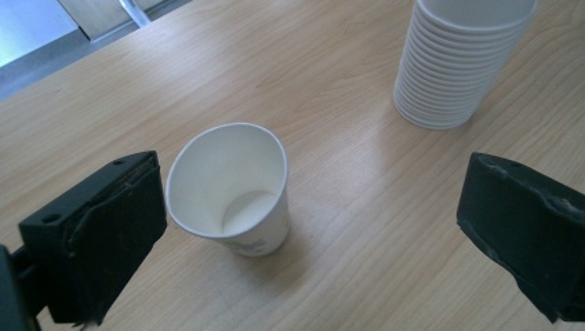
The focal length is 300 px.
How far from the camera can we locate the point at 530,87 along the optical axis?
0.274 m

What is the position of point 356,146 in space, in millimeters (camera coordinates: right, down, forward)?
(56, -17, 264)

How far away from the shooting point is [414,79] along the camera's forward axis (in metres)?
0.238

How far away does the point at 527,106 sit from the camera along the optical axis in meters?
0.264

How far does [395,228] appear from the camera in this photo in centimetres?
22.4

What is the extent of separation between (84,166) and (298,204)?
21.6 centimetres

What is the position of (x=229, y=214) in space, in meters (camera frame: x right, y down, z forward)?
(-0.052, 0.040, 0.246)

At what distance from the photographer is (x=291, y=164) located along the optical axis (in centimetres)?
26.3

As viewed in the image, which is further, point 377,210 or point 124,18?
point 124,18

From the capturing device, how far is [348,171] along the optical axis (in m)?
0.253

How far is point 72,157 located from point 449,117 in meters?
0.357

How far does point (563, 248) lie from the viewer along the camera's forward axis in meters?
0.061

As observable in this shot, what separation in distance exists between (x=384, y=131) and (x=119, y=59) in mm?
331

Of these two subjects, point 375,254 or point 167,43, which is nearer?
point 375,254

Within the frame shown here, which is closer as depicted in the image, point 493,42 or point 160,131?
point 493,42

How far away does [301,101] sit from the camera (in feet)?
0.983

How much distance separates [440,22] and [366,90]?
0.109 m

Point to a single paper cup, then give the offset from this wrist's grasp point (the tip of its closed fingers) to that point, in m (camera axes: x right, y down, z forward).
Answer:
(231, 189), offset (-0.059, 0.017, 0.130)
